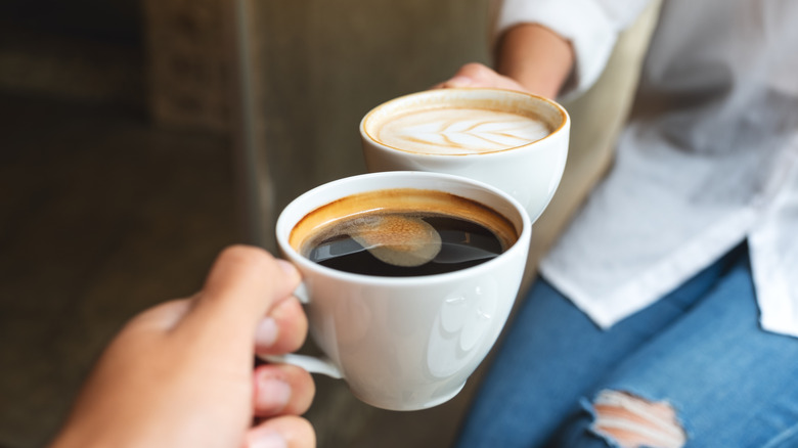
In this photo, of the second white ceramic cup at (487, 168) and the white ceramic cup at (405, 311), the one closer to the camera is the white ceramic cup.
Along the camera's viewing axis, the cup rim at (404, 279) is 14.7 inches out.
From the look of it, the point at (734, 352) is 25.6 inches from the camera.
Measured in 3D, the distance from the cup rim at (404, 279) to the white ceramic cup at (405, 311) is 0.5 inches.
